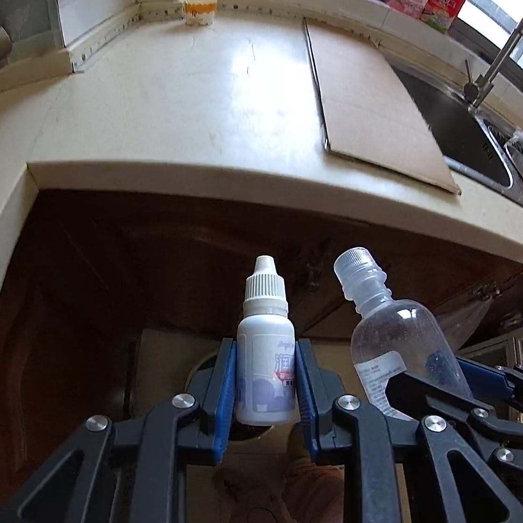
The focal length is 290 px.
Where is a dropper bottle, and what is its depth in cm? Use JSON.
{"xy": [266, 355], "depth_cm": 10.2}
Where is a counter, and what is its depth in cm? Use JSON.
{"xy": [178, 99], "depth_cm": 24.2}
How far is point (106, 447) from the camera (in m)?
0.054
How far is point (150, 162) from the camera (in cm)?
20.4
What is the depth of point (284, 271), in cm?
37.0
